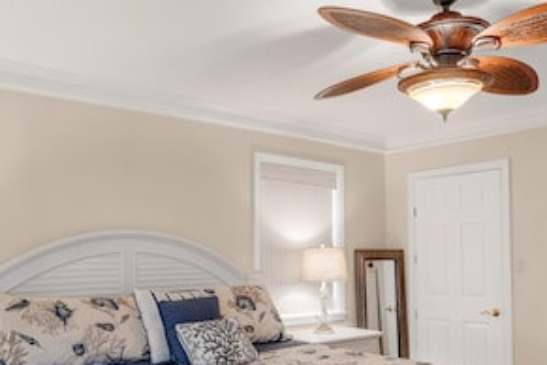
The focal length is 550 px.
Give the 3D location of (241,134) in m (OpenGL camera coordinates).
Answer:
(-0.25, 0.33, -4.14)

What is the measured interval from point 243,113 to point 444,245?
2.02 meters

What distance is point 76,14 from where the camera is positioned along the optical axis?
2.45 metres

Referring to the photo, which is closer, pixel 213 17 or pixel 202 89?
pixel 213 17

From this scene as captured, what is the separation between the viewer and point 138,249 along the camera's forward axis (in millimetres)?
3374

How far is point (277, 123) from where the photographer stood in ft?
14.2

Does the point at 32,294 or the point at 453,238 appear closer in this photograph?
the point at 32,294

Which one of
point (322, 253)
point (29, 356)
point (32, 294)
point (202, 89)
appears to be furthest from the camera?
point (322, 253)

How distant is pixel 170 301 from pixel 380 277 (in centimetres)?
251

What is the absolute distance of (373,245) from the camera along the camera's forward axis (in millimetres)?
5013

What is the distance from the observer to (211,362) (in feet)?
8.63

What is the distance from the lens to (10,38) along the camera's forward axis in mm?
2665

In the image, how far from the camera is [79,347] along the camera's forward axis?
8.35ft

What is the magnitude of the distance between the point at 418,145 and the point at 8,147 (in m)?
3.36

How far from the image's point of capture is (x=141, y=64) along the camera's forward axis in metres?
3.09

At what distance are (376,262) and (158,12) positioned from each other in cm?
319

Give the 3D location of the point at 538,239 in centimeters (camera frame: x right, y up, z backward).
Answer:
(190, -44, -419)

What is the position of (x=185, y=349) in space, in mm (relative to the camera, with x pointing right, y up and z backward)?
(-450, -844, -2693)

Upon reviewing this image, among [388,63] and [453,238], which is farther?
[453,238]

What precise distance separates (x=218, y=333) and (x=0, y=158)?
1537 millimetres

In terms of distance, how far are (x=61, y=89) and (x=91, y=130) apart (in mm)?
291

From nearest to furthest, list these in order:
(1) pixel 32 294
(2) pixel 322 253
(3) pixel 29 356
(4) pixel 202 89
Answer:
(3) pixel 29 356 → (1) pixel 32 294 → (4) pixel 202 89 → (2) pixel 322 253

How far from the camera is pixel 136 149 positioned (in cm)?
355
